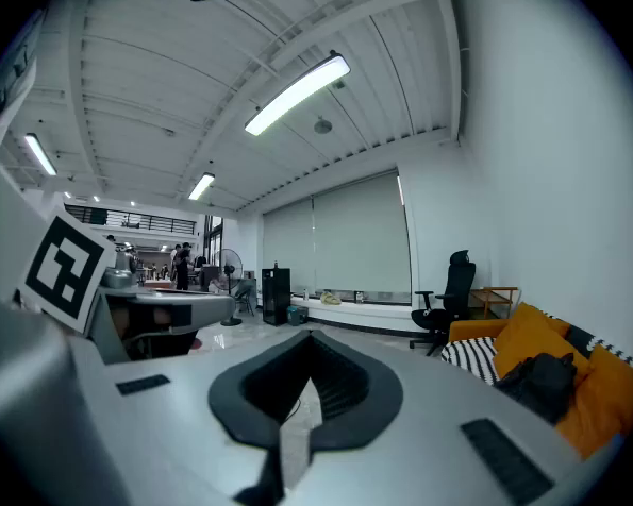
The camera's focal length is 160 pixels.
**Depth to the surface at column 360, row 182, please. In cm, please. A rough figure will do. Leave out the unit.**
266

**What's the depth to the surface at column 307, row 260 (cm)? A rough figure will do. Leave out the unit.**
327

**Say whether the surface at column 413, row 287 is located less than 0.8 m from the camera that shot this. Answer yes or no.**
No.

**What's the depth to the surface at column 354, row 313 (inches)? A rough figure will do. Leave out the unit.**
97

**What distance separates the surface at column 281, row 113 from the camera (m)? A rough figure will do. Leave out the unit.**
1.23

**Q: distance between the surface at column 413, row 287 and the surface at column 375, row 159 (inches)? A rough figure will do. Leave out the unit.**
79

